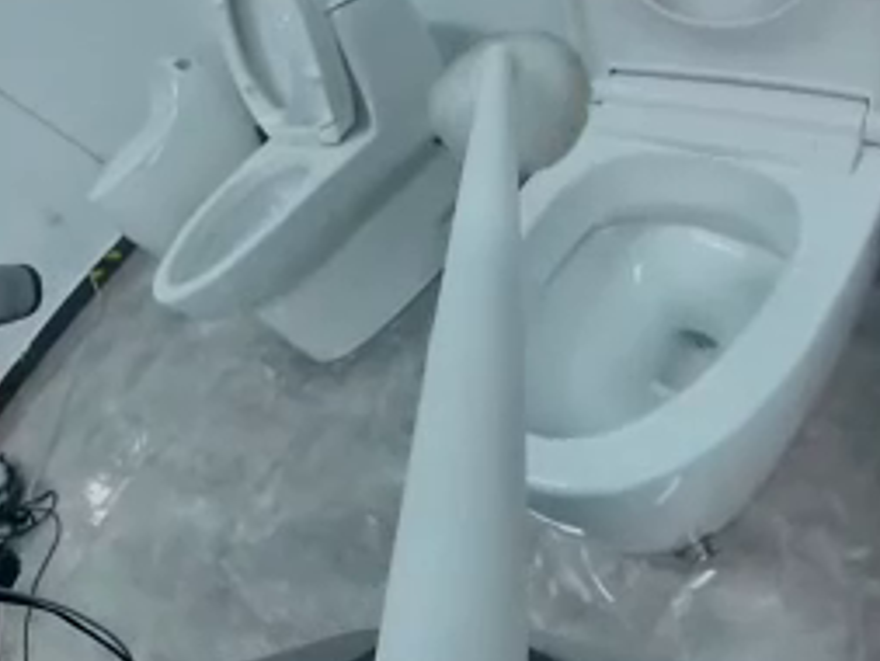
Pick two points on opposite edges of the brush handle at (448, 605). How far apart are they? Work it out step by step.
True size ~ 2.3 cm
Edge pixels: (385, 599), (523, 614)
Size in pixels = sqrt((523 - 385)**2 + (614 - 599)**2) = 139 px
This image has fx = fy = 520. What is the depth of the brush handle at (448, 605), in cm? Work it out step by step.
Distance = focal length * true size / size in pixels = 520 * 2.3 / 139 = 8.6 cm
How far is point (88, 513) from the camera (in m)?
1.290
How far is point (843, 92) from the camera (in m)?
0.415
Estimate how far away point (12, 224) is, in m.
1.812
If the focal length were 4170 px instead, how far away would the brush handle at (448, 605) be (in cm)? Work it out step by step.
Distance = focal length * true size / size in pixels = 4170 * 2.3 / 139 = 69.0 cm
